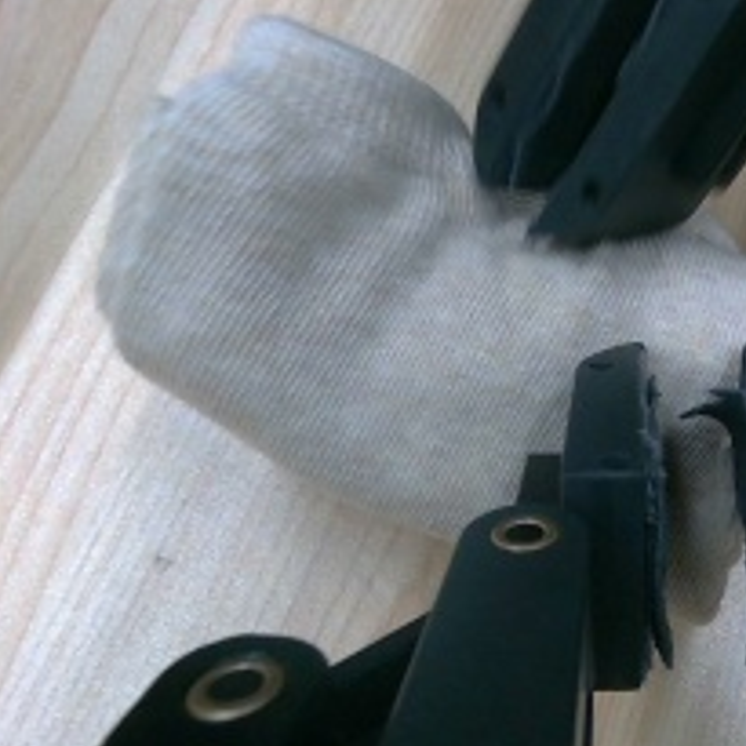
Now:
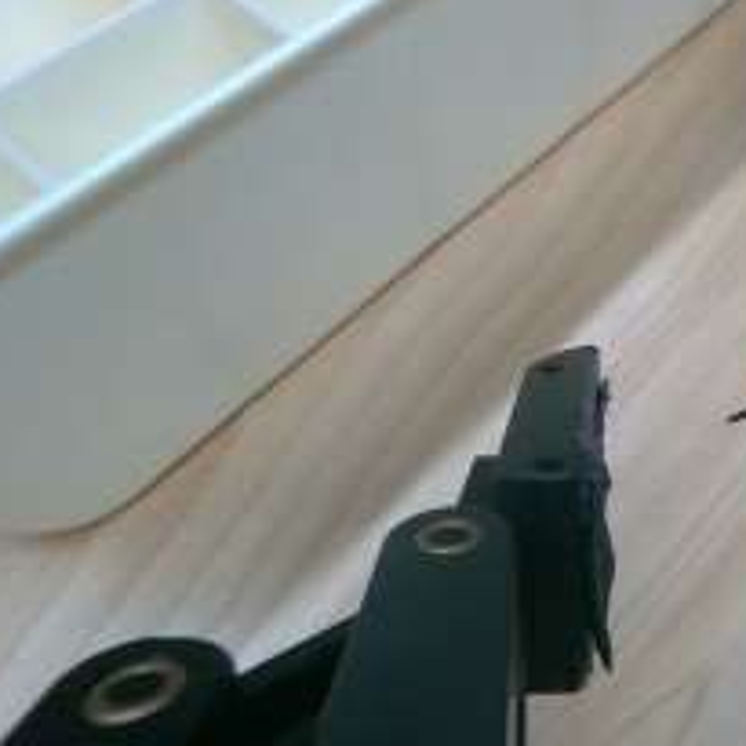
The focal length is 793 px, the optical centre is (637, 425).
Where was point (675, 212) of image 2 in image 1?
out of view
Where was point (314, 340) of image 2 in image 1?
out of view
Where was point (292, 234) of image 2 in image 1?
out of view
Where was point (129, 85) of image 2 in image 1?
out of view
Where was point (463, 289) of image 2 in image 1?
out of view
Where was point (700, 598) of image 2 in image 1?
out of view
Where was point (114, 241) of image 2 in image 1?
out of view
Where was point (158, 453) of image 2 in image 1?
out of view
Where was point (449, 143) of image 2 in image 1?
out of view
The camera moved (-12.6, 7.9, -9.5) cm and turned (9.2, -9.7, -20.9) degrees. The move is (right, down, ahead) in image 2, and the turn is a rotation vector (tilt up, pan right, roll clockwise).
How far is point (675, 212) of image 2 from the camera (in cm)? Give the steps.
Match in image 1: out of view, so can't triangulate
Estimated depth ≈ 21.4 cm
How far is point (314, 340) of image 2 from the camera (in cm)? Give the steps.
Match in image 1: out of view, so can't triangulate
Estimated depth ≈ 18.4 cm
